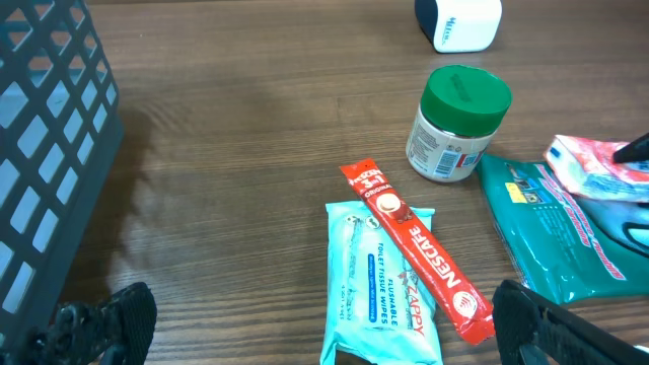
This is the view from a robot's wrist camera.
**Question:** To set a cup down as far from the red stick packet near (462, 302) as possible, which side of the image should it go on, left or right?
**Answer:** left

**Question:** Using clock directions with 12 straight ahead, is the red stick packet near (462, 302) nearer 9 o'clock or 3 o'clock for someone in front of the camera facing it?
**Answer:** 9 o'clock

**Question:** Once the picture is rotated 180 degrees, which would have the smaller top-origin y pixel value, the green-lidded jar near (464, 102) or the red stick packet near (462, 302)?
**Answer:** the red stick packet

